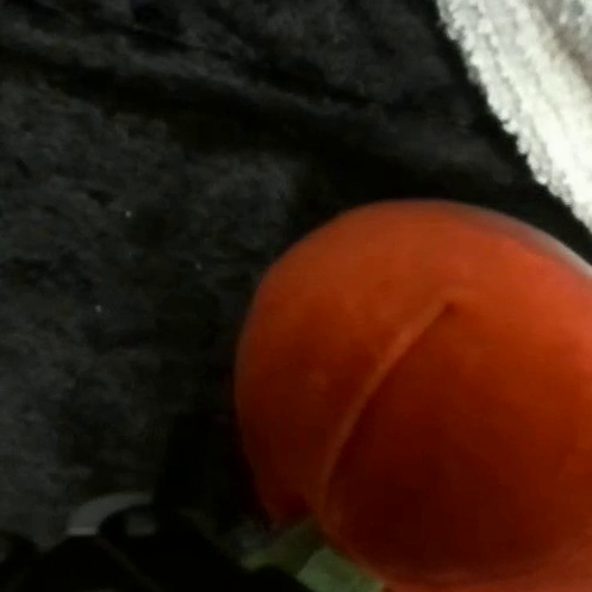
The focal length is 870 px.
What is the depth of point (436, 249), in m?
0.137
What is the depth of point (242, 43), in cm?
16.3
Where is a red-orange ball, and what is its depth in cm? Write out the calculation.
Pixel: (462, 422)
Endpoints: (354, 560), (582, 262)
Apparent size = √((582 − 354)² + (560 − 262)²) = 375 px
Real size ≈ 6.0 cm
Distance from the camera = focal length × real size / apparent size = 870 × 6.0 / 375 = 13.9 cm
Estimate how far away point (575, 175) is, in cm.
14.8
